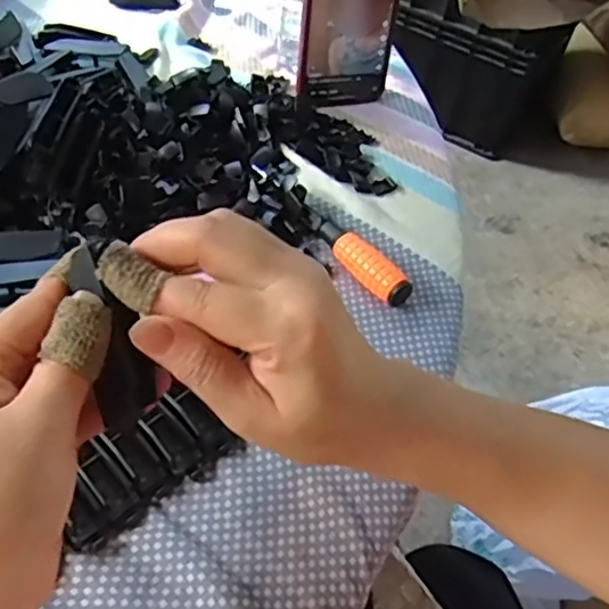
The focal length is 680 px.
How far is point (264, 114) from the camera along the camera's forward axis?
506mm

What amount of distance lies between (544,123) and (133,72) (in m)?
1.668

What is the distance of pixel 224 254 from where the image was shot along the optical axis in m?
0.242

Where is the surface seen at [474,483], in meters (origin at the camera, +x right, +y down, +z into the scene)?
(0.072, 0.076, 0.299)

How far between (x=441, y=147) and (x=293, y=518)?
1.071 ft

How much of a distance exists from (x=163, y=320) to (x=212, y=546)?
133 millimetres

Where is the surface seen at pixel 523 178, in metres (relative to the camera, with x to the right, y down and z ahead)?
(0.611, -0.356, 1.918)

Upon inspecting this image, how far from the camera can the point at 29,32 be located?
1.826 feet

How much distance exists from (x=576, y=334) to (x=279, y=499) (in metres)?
1.344

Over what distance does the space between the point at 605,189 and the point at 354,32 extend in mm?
1599

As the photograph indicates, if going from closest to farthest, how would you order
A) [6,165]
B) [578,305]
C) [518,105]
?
[6,165] → [578,305] → [518,105]

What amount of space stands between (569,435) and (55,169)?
1.072ft

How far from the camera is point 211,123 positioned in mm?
490

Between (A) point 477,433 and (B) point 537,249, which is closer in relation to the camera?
(A) point 477,433

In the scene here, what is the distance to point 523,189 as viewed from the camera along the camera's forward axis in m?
1.873

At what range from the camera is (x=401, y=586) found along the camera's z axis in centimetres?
53.3

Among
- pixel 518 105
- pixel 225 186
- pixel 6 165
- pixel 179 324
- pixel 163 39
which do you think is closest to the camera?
pixel 179 324

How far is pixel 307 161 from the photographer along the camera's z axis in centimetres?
49.0

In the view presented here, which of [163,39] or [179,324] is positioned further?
[163,39]

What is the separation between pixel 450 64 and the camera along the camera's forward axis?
188.3cm

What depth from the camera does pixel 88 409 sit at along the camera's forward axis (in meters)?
0.253

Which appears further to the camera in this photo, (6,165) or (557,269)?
(557,269)

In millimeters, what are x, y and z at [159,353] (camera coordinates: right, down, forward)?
(-50, 17, 236)
